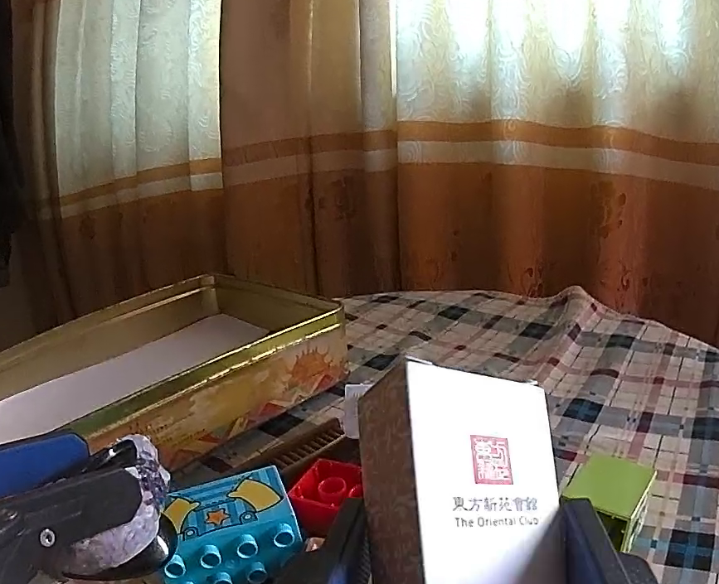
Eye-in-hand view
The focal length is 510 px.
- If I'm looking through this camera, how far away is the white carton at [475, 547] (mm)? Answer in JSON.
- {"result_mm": 86}
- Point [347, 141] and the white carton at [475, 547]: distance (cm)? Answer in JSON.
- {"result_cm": 81.3}
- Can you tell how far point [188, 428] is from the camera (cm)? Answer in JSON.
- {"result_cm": 26.6}
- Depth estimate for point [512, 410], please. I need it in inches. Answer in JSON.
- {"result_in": 4.2}
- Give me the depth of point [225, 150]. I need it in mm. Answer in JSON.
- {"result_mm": 829}
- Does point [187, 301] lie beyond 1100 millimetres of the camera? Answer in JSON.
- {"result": false}
